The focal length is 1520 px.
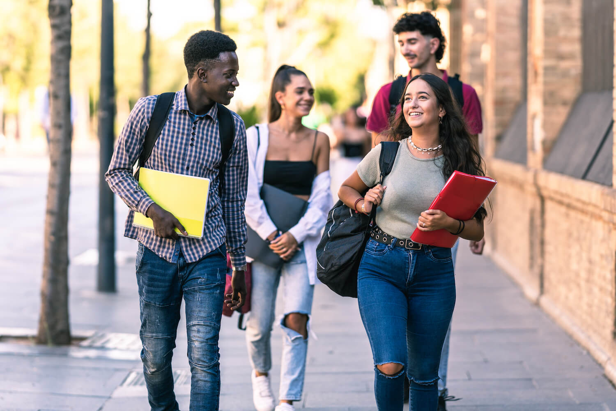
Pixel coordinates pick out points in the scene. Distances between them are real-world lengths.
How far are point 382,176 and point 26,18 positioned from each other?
2488 inches

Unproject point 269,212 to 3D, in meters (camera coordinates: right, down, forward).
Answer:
(-0.22, 0.04, 8.75)

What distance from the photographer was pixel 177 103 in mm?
6651

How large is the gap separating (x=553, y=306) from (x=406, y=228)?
272 inches

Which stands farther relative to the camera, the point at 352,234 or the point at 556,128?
the point at 556,128

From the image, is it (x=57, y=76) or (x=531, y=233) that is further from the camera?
(x=531, y=233)

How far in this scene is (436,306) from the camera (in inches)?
258

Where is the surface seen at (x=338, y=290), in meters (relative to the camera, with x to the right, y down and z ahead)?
(0.14, 0.39, 6.99)

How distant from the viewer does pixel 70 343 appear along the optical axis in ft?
37.7

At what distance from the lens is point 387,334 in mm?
6298

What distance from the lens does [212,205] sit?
6.72 m

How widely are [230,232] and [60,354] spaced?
13.9 ft

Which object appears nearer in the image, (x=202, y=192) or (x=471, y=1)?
(x=202, y=192)

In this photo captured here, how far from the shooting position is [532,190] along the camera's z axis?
596 inches

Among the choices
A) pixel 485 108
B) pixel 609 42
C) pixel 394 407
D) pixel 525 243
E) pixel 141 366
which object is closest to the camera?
pixel 394 407

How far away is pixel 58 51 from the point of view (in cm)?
1134

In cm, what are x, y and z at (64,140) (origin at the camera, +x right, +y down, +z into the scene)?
(-183, -49, 1143)

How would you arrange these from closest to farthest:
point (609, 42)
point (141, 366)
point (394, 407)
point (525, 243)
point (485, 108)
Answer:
point (394, 407)
point (141, 366)
point (609, 42)
point (525, 243)
point (485, 108)

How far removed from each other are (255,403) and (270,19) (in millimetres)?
31308

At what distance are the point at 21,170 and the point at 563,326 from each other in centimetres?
3589

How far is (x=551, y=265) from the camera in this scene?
13.7m

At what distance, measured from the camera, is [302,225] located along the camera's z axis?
864 centimetres

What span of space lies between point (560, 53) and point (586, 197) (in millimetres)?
4142
